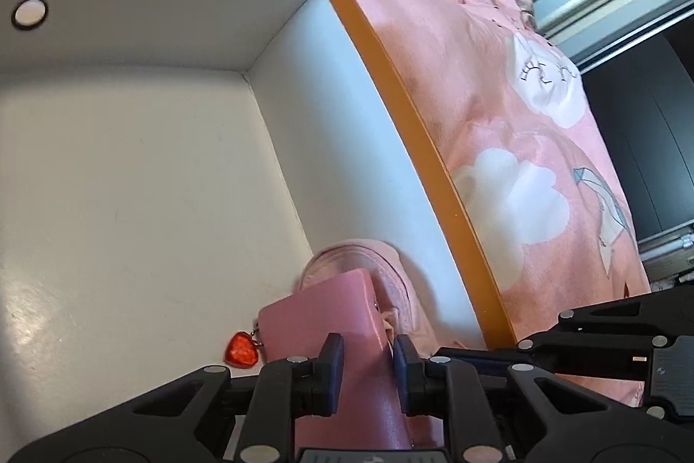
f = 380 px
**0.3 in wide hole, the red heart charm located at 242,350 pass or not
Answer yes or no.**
no

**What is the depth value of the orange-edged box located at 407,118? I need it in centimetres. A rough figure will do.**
Looks like 19 cm.

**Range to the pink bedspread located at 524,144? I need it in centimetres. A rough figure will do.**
Close to 32 cm.

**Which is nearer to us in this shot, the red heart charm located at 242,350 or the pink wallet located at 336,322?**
The pink wallet, by the look of it.

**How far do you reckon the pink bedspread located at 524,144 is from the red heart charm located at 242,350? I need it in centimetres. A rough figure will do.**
Around 29 cm.

